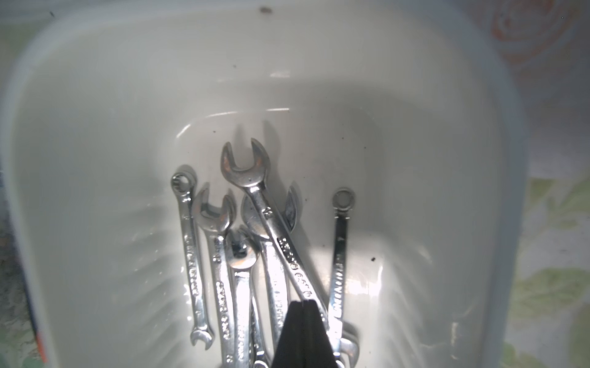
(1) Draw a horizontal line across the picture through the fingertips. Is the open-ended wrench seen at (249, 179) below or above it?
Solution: Above
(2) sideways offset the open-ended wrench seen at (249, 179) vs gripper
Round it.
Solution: Left: 3 cm
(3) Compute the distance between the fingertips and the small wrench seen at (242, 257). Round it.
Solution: 5 cm
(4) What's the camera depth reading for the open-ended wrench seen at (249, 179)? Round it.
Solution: 12 cm
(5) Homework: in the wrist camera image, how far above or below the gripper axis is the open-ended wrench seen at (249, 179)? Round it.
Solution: Up: 4 cm
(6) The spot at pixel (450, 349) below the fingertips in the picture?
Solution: Yes
